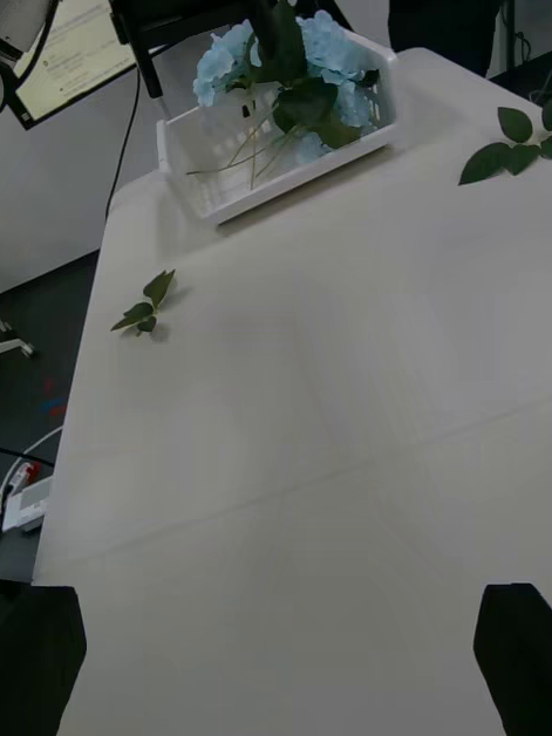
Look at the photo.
- Need the closer of the point at (x=69, y=185) and the point at (x=186, y=517) to the camera.
= point at (x=186, y=517)
- So how far away from us is the blue flowers seen at (x=327, y=65) in this picture? (Unit: centimetres) Just the number.
= 64.6
- Guess how far the point at (x=424, y=341) is from the lens. (Unit: centimetres) Just the number.
= 44.3
- Guess how far the point at (x=223, y=581) is from the lens. (Unit: centimetres) Just the number.
= 36.1
- Let me know the depth of the point at (x=108, y=32). (Unit: centimetres) Just the number.
= 154.4
